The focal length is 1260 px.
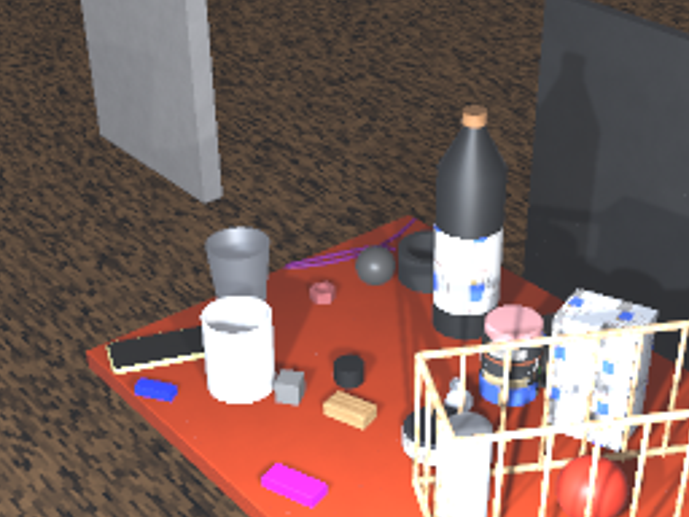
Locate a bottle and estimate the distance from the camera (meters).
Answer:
(469, 230), 1.625 meters

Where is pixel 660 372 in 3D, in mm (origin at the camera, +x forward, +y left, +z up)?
(1640, -403, -148)

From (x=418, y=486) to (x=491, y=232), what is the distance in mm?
365

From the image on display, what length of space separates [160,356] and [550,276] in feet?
2.695

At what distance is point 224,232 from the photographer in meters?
1.753

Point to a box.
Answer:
(606, 370)

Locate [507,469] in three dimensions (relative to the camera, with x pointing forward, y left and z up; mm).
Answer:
(1466, -189, -246)

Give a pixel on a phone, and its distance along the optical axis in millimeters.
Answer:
(157, 351), 1687 millimeters

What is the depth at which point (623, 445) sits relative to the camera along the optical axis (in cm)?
148.0

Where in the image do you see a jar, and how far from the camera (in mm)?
[523,359], 1540 mm

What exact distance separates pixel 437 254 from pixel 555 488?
0.393 m

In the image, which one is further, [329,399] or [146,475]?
[146,475]

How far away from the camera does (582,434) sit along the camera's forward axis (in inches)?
57.58

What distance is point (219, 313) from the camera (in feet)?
5.315

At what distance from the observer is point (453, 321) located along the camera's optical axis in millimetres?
1701

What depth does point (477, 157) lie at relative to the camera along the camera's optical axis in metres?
1.591

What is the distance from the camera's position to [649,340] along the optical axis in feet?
4.847

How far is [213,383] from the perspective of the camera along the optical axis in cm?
159.9

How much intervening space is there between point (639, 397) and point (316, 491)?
1.318ft
